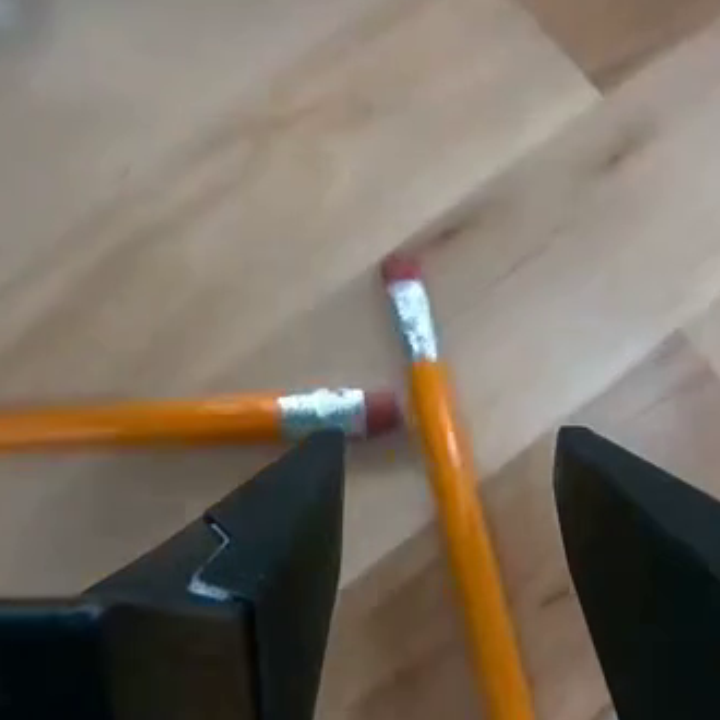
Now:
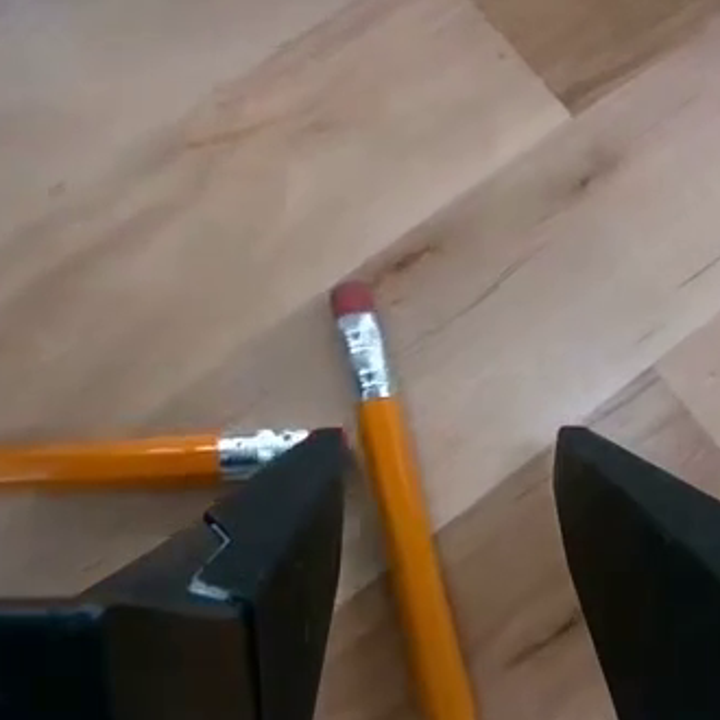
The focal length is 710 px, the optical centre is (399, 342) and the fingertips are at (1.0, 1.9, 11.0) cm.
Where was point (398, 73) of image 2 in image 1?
[435, 59]
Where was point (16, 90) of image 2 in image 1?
[81, 81]
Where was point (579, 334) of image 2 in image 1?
[611, 299]
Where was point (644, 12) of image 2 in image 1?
out of view
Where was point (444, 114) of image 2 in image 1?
[480, 96]
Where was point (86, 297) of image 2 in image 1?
[153, 271]
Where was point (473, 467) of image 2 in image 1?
[514, 422]
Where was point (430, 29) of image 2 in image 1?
[465, 17]
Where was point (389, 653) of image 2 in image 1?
[437, 593]
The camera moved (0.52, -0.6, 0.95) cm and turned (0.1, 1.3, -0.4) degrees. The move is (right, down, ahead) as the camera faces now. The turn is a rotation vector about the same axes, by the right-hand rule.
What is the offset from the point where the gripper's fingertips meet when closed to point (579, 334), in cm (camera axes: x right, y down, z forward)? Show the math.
Same point in image 1: (611, 299)
Lens distortion: small
Without the rotation = (611, 299) rotated by (-0.1, -1.3, 0.4) degrees = (594, 302)
Disparity in y = 302 - 334 = -32 px
Pixels from centre = 302 - 342 = -40 px
Depth = (focal length * move down - pixels from centre * move ahead) / disparity = (710 * (-0.6) - (-40) * 0.95) / (-32) = (-426 - (-38)) / (-32) = -388 / (-32) = 12.1 cm
Right of the camera = (x - centre x) * depth / focal length = (579 - 399) * 12.1 / 710 = 3.1 cm
Down from the camera = (y - centre y) * depth / focal length = (334 - 342) * 12.1 / 710 = -0.1 cm
Offset = (right, down, depth) - fingertips = (3.1, -0.1, 12.1) - (1.0, 1.9, 11.0) = (2.1, -2.0, 1.1) cm
If I closed now, would that point be between the fingertips? no
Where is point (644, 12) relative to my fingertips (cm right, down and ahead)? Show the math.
Same point in image 1: out of view, so can't triangulate
Estimated depth: about 13.7 cm
Right of the camera = (x - centre x) * depth / focal length = (644 - 399) * 13.7 / 710 = 4.7 cm
Down from the camera = (y - centre y) * depth / focal length = (12 - 342) * 13.7 / 710 = -6.4 cm
Offset = (right, down, depth) - fingertips = (4.7, -6.4, 13.7) - (1.0, 1.9, 11.0) = (3.7, -8.3, 2.7) cm
If I closed now, would that point be between the fingertips? no
